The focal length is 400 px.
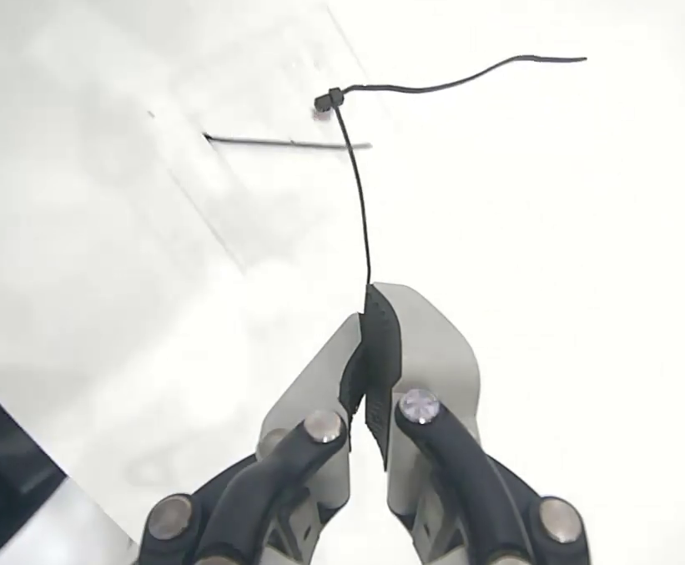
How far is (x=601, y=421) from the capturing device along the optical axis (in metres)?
0.323

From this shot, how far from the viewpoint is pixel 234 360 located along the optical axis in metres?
0.256

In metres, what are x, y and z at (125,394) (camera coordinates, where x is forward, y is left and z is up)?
(0.243, 0.125, -0.063)

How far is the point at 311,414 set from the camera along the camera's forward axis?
0.084 meters

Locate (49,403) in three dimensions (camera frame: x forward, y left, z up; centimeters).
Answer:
(23.4, 16.2, -6.6)

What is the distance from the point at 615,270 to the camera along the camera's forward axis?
12.69 inches

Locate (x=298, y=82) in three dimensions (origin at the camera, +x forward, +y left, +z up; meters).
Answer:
(0.260, 0.029, 0.130)

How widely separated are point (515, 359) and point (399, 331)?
24.2 cm

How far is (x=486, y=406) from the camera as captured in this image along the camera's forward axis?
0.978 feet

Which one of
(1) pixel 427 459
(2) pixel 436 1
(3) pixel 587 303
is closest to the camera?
(1) pixel 427 459

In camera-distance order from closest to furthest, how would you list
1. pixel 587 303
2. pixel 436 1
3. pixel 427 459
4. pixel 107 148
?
pixel 427 459
pixel 107 148
pixel 436 1
pixel 587 303

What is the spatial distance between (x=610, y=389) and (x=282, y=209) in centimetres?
30.8

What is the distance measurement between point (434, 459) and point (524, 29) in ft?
1.129

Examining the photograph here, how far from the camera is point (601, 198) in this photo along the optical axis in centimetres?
31.7

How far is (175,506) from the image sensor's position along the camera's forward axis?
7.2cm

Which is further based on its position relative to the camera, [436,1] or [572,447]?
[572,447]

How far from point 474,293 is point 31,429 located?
28.4 cm

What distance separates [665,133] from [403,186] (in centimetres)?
26.6

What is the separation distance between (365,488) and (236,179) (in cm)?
22.1

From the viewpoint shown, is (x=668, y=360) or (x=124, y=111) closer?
(x=124, y=111)

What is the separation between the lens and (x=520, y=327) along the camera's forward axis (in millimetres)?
303

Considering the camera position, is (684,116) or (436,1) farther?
(684,116)

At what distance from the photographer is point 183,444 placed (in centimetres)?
25.1
